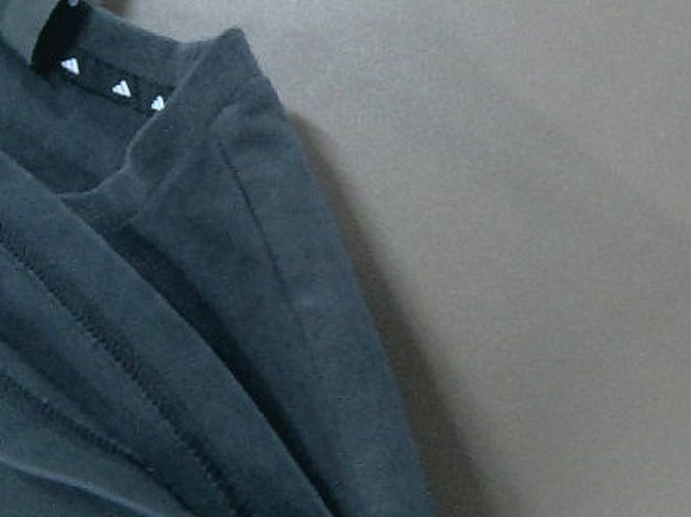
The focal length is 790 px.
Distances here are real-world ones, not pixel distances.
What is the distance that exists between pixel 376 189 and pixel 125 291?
0.261 ft

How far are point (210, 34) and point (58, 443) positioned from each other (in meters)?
0.129

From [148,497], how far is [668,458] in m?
0.139

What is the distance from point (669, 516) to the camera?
0.204 m

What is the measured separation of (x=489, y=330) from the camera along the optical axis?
218 millimetres

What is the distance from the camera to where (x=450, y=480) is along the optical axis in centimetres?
21.7

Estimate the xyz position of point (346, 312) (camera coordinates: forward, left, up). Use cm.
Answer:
(21.0, 0.0, -1.4)

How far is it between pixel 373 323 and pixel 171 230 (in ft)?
0.216

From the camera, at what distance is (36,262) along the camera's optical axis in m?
0.236

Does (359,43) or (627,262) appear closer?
(627,262)

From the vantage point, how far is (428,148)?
0.225 meters

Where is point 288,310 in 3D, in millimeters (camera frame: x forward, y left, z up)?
(215, 16, -14)

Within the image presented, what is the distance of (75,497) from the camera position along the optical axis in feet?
0.751

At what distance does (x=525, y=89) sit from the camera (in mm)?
221

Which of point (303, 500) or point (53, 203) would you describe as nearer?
point (303, 500)

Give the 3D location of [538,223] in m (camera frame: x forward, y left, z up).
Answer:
(0.217, -0.053, 0.010)

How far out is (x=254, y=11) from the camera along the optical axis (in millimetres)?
239

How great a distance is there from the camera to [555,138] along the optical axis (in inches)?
8.58

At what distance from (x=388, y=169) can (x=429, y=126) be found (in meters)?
0.017
